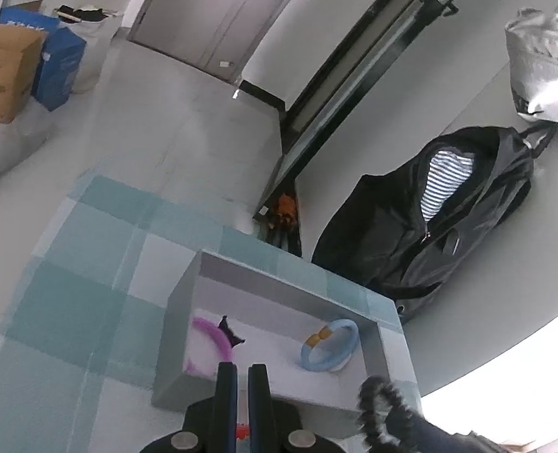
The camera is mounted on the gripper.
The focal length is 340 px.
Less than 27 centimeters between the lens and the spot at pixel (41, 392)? yes
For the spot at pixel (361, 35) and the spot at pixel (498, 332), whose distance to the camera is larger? My answer is the spot at pixel (361, 35).
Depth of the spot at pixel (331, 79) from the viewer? It's 184.8 centimeters away.
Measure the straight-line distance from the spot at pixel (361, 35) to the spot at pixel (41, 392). 218.6 centimeters or so.
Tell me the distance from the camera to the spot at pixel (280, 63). The depth is 217.0 centimeters.
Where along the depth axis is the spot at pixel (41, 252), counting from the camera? Approximately 21.1 centimeters.
